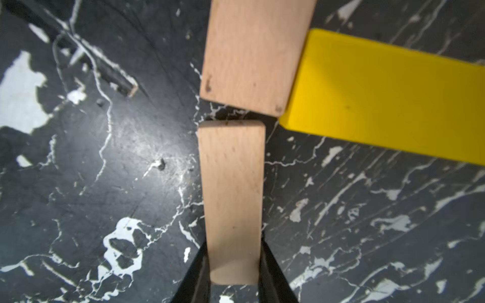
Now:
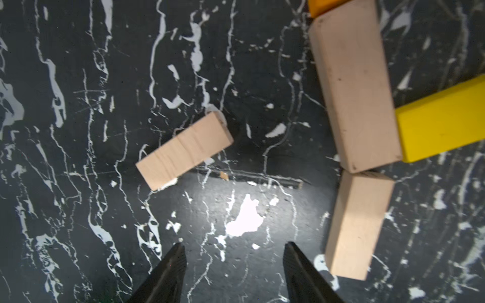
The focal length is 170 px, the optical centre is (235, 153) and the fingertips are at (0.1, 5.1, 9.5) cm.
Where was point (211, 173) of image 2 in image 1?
out of view
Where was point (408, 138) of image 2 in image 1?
[303, 82]
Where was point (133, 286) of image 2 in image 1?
out of view
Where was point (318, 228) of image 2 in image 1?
[139, 178]
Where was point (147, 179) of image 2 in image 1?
out of view
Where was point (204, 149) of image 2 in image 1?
out of view
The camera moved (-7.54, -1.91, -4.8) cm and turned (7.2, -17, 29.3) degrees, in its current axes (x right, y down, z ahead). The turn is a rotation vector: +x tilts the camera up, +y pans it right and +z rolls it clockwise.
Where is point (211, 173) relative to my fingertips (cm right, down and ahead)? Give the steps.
Match in image 1: out of view, so can't triangulate
Depth by eye ≈ 14.0 cm
Right of the camera = (x - centre x) * depth / focal length = (211 - 235) * 14.0 / 170 = -2.0 cm
Down from the camera = (y - centre y) * depth / focal length = (173 - 153) * 14.0 / 170 = 1.6 cm
Offset = (right, down, depth) - fingertips = (-2.0, 1.6, 14.0) - (0.1, 5.1, 9.5) = (-2.1, -3.5, 4.5) cm
If I closed now, would that point be between the fingertips? no
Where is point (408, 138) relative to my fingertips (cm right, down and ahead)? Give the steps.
Match in image 1: (303, 82)
Lens distortion: small
Without the rotation = (303, 82) rotated by (-7.2, 17, -29.3) degrees = (317, 59)
Disparity in x = 317 - 408 = -91 px
Pixels from centre = 317 - 235 = 82 px
Depth = (focal length * move right - pixels from centre * move ahead) / disparity = (170 * (-7.54) - 82 * (-4.8)) / (-91) = (-1281.8 - (-393.6)) / (-91) = -888.2 / (-91) = 9.8 cm
Right of the camera = (x - centre x) * depth / focal length = (408 - 235) * 9.8 / 170 = 10.0 cm
Down from the camera = (y - centre y) * depth / focal length = (138 - 153) * 9.8 / 170 = -0.9 cm
Offset = (right, down, depth) - fingertips = (10.0, -0.9, 9.8) - (0.1, 5.1, 9.5) = (9.9, -6.0, 0.3) cm
If I closed now, would that point be between the fingertips? no
